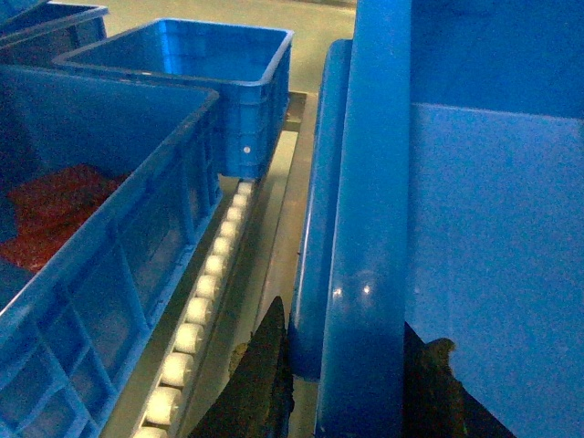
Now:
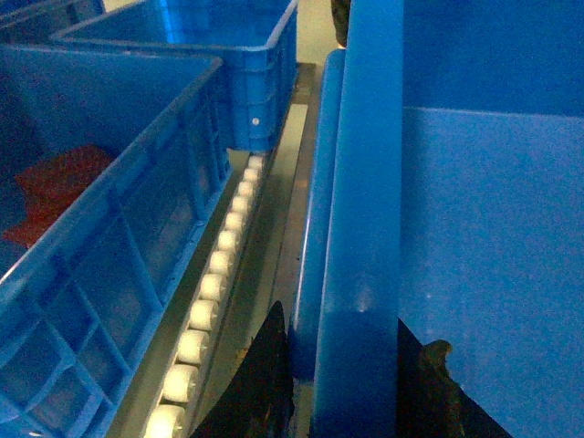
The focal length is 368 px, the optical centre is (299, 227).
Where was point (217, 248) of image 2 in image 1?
[204, 272]
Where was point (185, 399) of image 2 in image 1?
[168, 421]
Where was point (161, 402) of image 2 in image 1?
[143, 425]
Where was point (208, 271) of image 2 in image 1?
[195, 294]
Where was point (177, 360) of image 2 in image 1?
[161, 383]
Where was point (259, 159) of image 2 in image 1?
[249, 185]
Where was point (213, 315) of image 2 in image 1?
[198, 338]
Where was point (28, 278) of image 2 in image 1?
[33, 305]
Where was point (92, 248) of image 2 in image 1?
[90, 275]
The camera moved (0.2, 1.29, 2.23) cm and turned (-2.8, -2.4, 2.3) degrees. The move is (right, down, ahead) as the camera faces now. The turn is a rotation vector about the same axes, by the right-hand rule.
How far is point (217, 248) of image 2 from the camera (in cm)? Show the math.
Match in image 1: (204, 272)
Lens distortion: small
Without the rotation = (204, 272) rotated by (2.8, 2.4, -2.3) degrees = (222, 257)
Shift in y = 257 − 248 = 9 px, too small to triangulate
Estimated depth ≈ 45.1 cm
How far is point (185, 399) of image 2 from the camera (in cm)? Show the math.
Match in image 1: (168, 421)
Lens distortion: small
Without the rotation = (168, 421) rotated by (2.8, 2.4, -2.3) degrees = (195, 401)
Shift in x = 195 − 185 = 10 px
Pixels from centre = 195 − 299 = -104 px
Depth = (focal length × move right − pixels from centre × move ahead) ÷ shift = (368 × 0.2 − (-104) × 2.23) ÷ 10 = (73.6 − (-231.92)) ÷ 10 = 305.52 ÷ 10 = 30.6 cm
